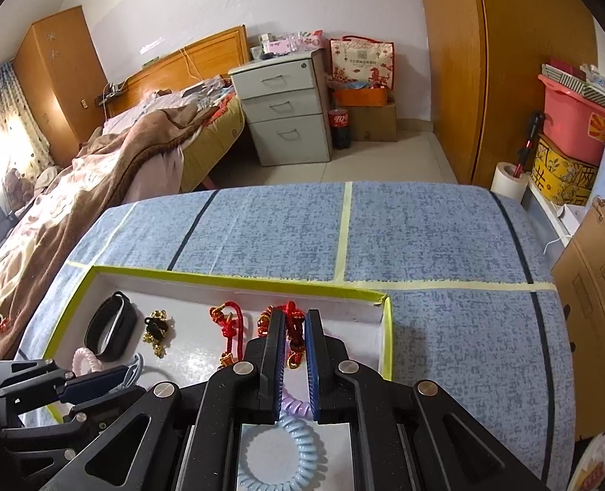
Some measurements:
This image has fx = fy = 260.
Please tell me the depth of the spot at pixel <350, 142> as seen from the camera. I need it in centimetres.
138.6 cm
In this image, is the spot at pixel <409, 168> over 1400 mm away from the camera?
no
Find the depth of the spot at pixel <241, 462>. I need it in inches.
4.0 in
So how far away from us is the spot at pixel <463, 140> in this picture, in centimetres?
80.3 cm
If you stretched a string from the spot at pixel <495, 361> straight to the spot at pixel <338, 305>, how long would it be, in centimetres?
11.0 cm
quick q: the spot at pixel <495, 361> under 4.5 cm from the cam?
no
